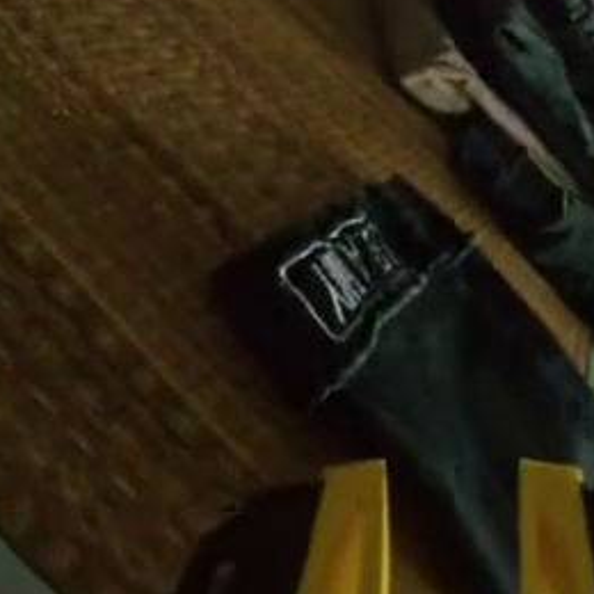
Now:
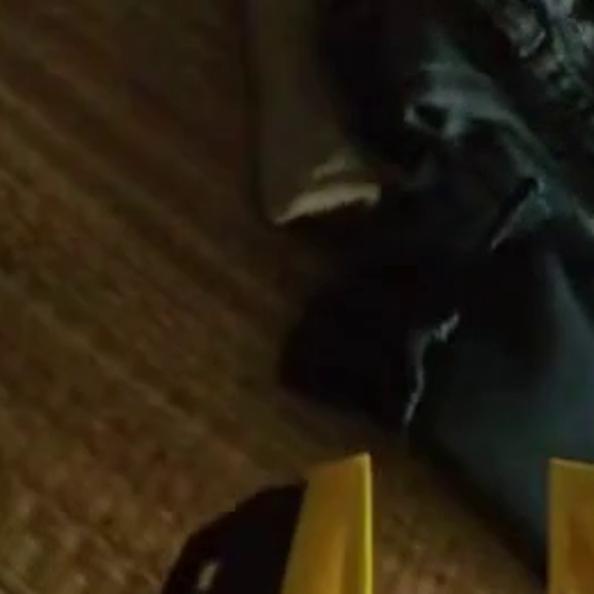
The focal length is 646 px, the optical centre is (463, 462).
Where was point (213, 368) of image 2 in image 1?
[367, 137]
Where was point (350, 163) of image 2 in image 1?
[455, 61]
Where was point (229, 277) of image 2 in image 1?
[373, 104]
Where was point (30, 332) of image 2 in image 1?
[265, 72]
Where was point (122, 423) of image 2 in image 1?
[319, 132]
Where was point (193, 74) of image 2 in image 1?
[340, 4]
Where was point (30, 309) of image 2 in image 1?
[264, 63]
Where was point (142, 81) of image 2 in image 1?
out of view
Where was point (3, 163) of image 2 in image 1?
out of view
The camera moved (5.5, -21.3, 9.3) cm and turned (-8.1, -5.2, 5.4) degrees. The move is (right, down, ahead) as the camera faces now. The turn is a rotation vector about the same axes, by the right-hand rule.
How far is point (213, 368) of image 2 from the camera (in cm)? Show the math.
Same point in image 1: (367, 137)
Lens distortion: too large to triangulate
Depth ≈ 25.8 cm
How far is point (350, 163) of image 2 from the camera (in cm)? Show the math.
Same point in image 1: (455, 61)
Lens distortion: too large to triangulate
Depth ≈ 29.5 cm
